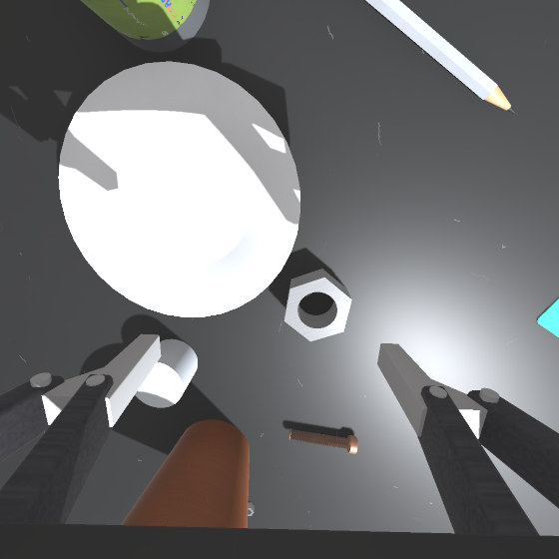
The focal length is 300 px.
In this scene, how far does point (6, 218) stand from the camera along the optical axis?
0.666 feet

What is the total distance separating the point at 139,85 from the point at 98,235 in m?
0.09

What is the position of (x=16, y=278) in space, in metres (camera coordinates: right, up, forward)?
(-0.192, 0.001, 0.216)

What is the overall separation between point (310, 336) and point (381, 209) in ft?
0.30

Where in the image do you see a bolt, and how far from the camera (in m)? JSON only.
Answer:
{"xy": [325, 439], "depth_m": 0.230}

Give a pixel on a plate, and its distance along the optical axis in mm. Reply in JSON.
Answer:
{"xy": [180, 189], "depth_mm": 185}

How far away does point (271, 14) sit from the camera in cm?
15.9

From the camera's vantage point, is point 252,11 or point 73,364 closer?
point 252,11

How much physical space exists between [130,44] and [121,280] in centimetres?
13.7

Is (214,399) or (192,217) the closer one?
(192,217)

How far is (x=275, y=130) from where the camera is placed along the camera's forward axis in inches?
6.21

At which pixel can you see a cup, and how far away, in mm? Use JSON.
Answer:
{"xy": [199, 481], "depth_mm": 184}

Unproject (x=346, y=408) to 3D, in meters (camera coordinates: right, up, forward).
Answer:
(0.052, -0.100, 0.230)

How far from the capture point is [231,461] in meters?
0.21

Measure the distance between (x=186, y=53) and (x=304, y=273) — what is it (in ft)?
0.48

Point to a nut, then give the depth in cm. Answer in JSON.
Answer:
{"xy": [319, 321], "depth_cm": 19.8}

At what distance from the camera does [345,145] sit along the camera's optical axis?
0.17 metres

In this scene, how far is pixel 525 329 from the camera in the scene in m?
0.20

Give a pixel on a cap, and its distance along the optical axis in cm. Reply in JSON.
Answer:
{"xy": [169, 374], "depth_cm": 19.6}

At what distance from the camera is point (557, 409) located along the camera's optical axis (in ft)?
0.71

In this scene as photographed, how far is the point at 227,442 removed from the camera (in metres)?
0.22

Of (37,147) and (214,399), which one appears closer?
(37,147)

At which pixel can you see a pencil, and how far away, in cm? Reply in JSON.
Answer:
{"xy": [442, 51], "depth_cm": 15.1}
